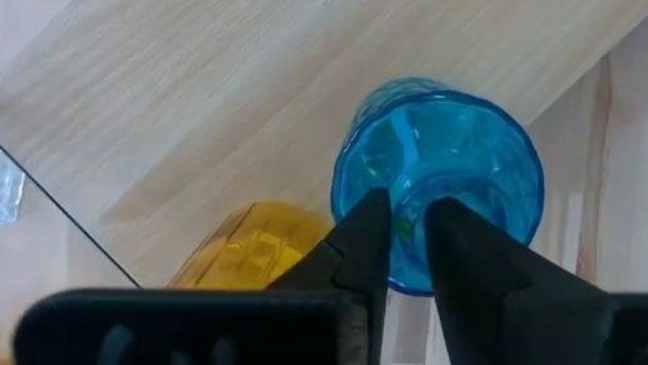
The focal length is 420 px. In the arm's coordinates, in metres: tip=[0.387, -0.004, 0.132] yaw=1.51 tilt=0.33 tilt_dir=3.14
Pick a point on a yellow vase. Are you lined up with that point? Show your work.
Yellow vase: at (264, 236)
Going straight down, the gripper lands at: (399, 169)
Gap right in the picture: about -0.056 m
Gap up in the picture: about -0.022 m
Picture right, in the arm's axes = (cos(yaw), sin(yaw)) = (cos(1.51), sin(1.51)) = (0.061, 0.998)
Picture up, in the arm's axes = (-sin(yaw), cos(yaw)) = (-0.998, 0.061)
Move = gap right * picture right + gap up * picture up = -0.056 * (0.061, 0.998) + (-0.022) * (-0.998, 0.061) = (0.019, -0.057) m
Goal = tip + move = (0.387, -0.004) + (0.019, -0.057) = (0.406, -0.061) m
Distance to move = sqrt(0.019^2 + (-0.057)^2) = 0.060 m
Lined up (within 0.02 m)? 0.060 >= 0.02, so no
